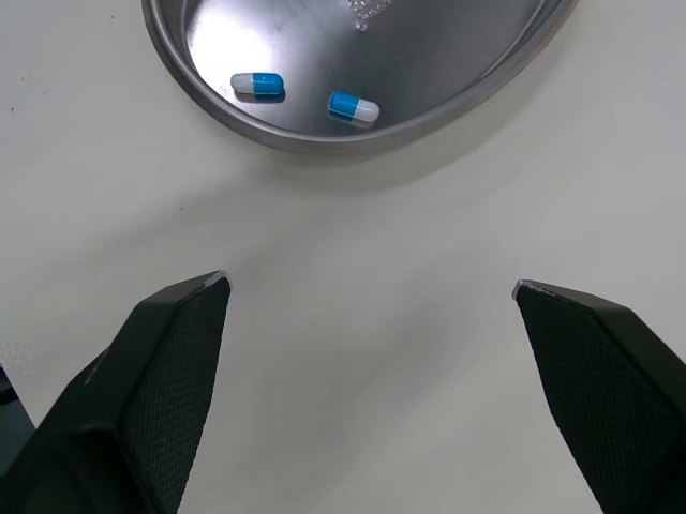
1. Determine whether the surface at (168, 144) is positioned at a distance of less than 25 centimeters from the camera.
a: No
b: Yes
b: Yes
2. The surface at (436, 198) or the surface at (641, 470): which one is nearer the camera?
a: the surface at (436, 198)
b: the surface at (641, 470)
b: the surface at (641, 470)
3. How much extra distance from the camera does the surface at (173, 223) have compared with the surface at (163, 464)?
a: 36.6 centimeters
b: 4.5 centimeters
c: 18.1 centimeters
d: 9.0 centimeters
d: 9.0 centimeters
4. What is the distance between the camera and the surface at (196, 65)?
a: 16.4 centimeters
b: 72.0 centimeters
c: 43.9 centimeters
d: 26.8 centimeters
a: 16.4 centimeters
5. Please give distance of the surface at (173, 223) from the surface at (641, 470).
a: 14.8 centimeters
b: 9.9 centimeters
a: 14.8 centimeters
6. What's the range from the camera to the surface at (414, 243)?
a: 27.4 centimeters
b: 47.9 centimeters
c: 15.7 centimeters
c: 15.7 centimeters
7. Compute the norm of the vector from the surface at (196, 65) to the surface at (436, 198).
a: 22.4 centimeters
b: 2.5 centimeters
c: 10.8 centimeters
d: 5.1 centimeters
c: 10.8 centimeters
